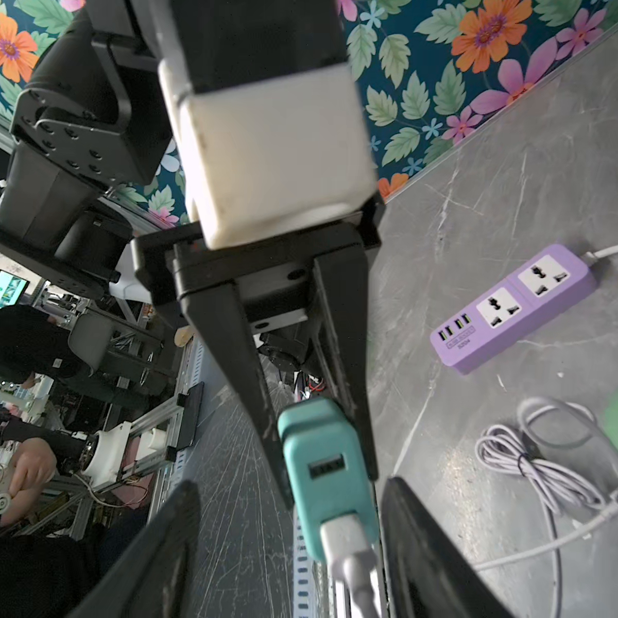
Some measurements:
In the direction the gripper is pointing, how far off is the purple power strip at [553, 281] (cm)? 25.4 cm.
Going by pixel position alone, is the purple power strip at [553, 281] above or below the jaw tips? Above.
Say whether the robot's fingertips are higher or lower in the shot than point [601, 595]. Higher.
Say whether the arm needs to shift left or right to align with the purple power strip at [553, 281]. Right.
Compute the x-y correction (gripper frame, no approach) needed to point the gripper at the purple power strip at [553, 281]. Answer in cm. Right by 26.8 cm and down by 5.0 cm.
